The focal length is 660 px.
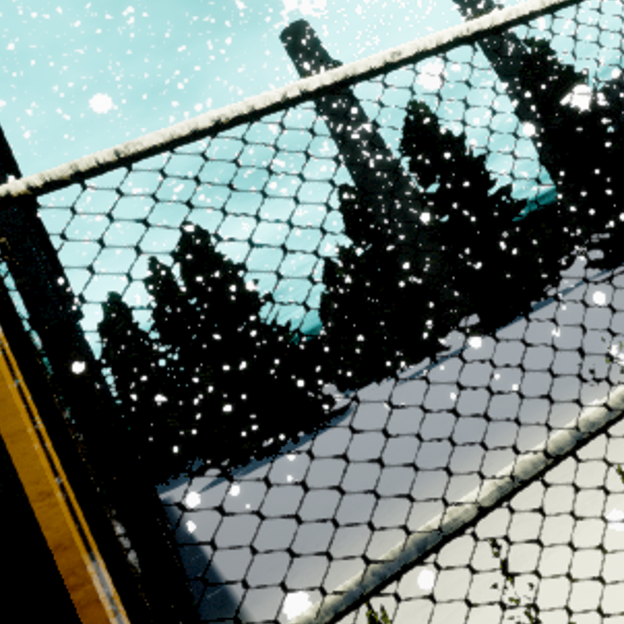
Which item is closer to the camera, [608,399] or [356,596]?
[356,596]

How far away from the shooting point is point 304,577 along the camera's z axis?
362 inches

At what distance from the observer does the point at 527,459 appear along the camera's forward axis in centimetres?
232

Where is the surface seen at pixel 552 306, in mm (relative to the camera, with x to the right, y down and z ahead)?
(11432, -379, 31106)

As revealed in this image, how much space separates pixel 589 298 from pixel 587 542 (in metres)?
22.0

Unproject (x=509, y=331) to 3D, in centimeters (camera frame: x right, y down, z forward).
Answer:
(923, 77, 3078)

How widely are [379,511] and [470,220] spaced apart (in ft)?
95.4

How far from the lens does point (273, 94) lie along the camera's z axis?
2.39 meters

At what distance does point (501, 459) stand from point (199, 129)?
8.19 m

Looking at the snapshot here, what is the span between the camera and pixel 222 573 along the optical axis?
12587 millimetres

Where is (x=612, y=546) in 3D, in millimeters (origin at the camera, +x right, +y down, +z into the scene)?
(2101, 1603, 4748)

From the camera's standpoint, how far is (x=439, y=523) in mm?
2203

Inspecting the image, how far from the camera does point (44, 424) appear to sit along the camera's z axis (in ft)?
6.52

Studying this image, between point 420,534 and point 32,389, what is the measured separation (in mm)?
1265

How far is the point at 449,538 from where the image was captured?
2.19 metres

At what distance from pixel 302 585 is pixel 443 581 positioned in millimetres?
2997

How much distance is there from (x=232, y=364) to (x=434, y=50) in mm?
38399

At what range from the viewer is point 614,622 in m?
3.89

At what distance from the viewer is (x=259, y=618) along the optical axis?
851 cm
